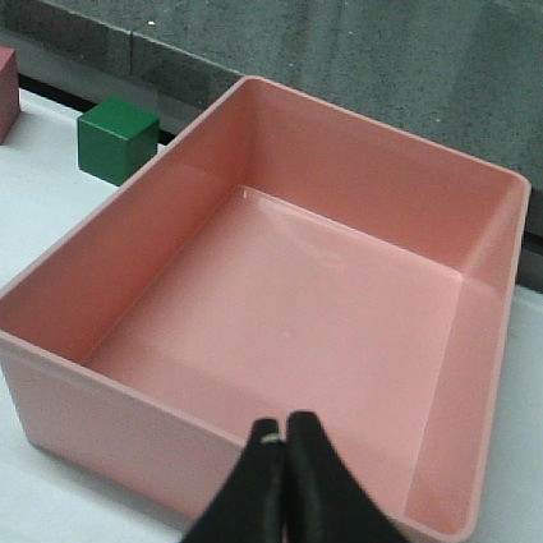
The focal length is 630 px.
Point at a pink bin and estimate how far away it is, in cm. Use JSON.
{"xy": [313, 258], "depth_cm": 51.9}
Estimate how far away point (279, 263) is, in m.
0.506
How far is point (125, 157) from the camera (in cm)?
51.6
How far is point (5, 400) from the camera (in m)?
0.373
